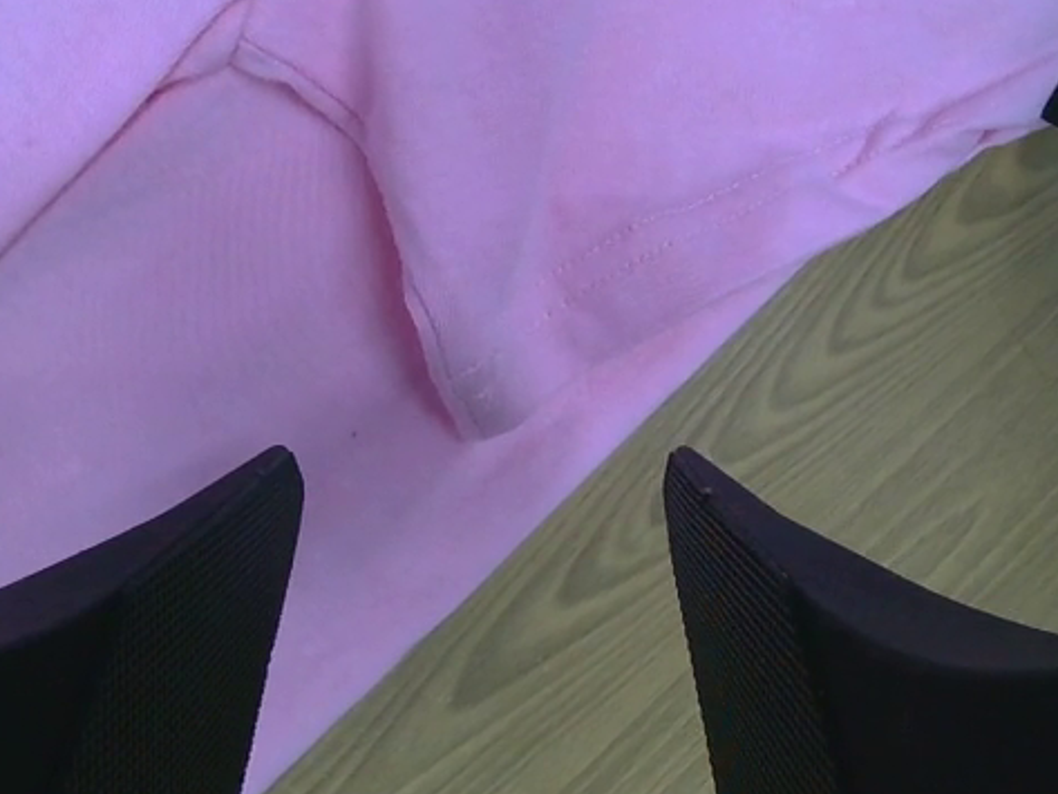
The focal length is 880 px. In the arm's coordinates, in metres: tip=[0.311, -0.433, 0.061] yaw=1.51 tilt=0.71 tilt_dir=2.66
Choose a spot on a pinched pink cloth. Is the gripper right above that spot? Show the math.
Pinched pink cloth: pixel (381, 142)
Spot straight below the gripper: (427, 409)
Error right in the picture ≈ -0.009 m
Error up in the picture ≈ 0.054 m
Picture right, in the arm's axes = (cos(yaw), sin(yaw)) = (cos(1.51), sin(1.51)) = (0.061, 0.998)
Picture up, in the arm's axes = (-sin(yaw), cos(yaw)) = (-0.998, 0.061)
Move = error right * picture right + error up * picture up = -0.009 * (0.061, 0.998) + 0.054 * (-0.998, 0.061) = (-0.054, -0.006) m
Goal = tip + move = (0.311, -0.433) + (-0.054, -0.006) = (0.257, -0.439) m
Length of the move = sqrt((-0.054)^2 + (-0.006)^2) = 0.054 m
Lined up (within 0.02 m)? 0.054 >= 0.02, so no
